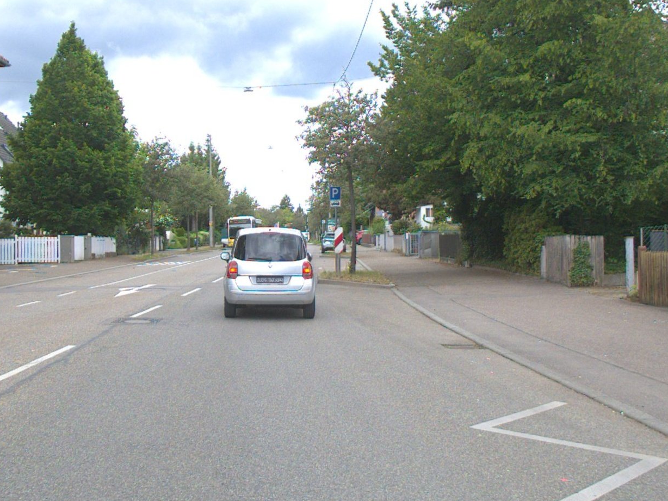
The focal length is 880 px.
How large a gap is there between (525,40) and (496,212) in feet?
18.4

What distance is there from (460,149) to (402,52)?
3593 mm

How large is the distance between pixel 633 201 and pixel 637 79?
3.32m

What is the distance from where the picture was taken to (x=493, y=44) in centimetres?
2634

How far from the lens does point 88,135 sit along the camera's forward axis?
4680cm

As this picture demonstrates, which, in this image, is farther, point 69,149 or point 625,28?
point 69,149

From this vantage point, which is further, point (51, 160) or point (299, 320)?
point (51, 160)

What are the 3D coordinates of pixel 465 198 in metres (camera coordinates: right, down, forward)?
(4.66, -1.76, 31.48)

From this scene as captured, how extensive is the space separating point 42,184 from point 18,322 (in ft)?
104

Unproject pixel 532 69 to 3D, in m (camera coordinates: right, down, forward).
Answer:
(5.41, -4.71, 24.32)

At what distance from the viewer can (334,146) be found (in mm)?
26078

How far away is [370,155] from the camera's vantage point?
2664cm

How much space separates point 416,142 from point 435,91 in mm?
1703

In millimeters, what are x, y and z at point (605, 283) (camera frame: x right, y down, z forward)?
(6593, 745, 21946)

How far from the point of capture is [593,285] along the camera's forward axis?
21838mm

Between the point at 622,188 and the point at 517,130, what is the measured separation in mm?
3055

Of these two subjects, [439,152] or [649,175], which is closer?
[649,175]

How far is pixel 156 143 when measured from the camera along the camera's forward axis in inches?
2086

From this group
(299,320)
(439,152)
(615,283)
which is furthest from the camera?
(439,152)

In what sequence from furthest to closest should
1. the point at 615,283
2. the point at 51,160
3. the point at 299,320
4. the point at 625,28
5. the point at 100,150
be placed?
the point at 100,150 > the point at 51,160 > the point at 615,283 > the point at 625,28 > the point at 299,320

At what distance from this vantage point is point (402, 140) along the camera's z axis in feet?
90.0

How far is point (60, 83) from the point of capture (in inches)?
1879

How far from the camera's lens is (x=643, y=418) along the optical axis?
25.0 feet
